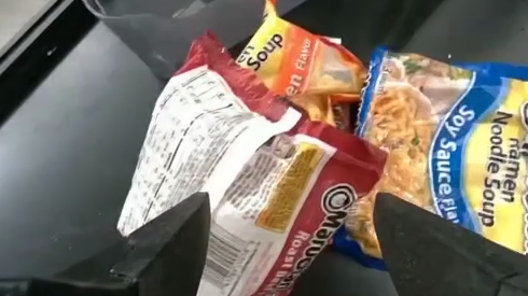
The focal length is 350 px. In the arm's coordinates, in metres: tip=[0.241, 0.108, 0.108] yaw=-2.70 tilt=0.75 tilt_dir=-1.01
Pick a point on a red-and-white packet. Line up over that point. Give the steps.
Red-and-white packet: at (283, 170)
Going straight down, the gripper lands at: (296, 228)
Gap right in the image ≈ -0.004 m
Gap up in the image ≈ 0.021 m
Image right, in the arm's axes = (cos(yaw), sin(yaw)) = (cos(-2.70), sin(-2.70)) = (-0.904, -0.427)
Image up, in the arm's axes = (-sin(yaw), cos(yaw)) = (0.427, -0.904)
Move = gap right × image right + gap up × image up = -0.004 × (-0.904, -0.427) + 0.021 × (0.427, -0.904) = (0.013, -0.017) m
Goal = tip + move = (0.241, 0.108) + (0.013, -0.017) = (0.254, 0.091) m
Distance to move = √(0.013² + (-0.017)²) = 0.021 m
Lined up already (within 0.02 m)? 0.021 ≥ 0.02, so no
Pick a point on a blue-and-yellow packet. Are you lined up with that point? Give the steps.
Blue-and-yellow packet: at (460, 120)
Going straight down, the gripper lands at: (296, 228)
Gap right in the image ≈ 0.097 m
Gap up in the image ≈ 0.066 m
Image right, in the arm's axes = (cos(yaw), sin(yaw)) = (cos(-2.70), sin(-2.70)) = (-0.904, -0.427)
Image up, in the arm's axes = (-sin(yaw), cos(yaw)) = (0.427, -0.904)
Move = gap right × image right + gap up × image up = 0.097 × (-0.904, -0.427) + 0.066 × (0.427, -0.904) = (-0.060, -0.101) m
Goal = tip + move = (0.241, 0.108) + (-0.060, -0.101) = (0.181, 0.007) m
Distance to move = √((-0.060)² + (-0.101)²) = 0.117 m
Lined up (within 0.02 m)? 0.117 ≥ 0.02, so no
